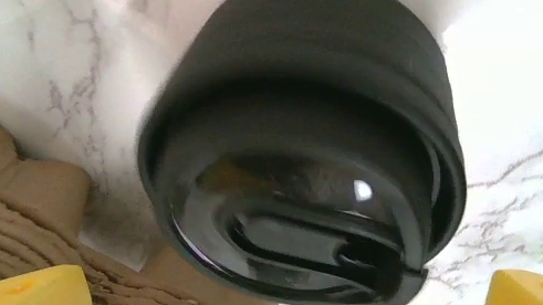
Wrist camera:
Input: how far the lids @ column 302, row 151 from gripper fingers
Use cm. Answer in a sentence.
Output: The lids @ column 302, row 151 lie roughly 3.0 cm from the fingertips.
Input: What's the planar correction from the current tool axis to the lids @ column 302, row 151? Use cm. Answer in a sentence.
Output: The in-plane displacement from the gripper axis to the lids @ column 302, row 151 amounts to 0.3 cm right and 2.8 cm up.
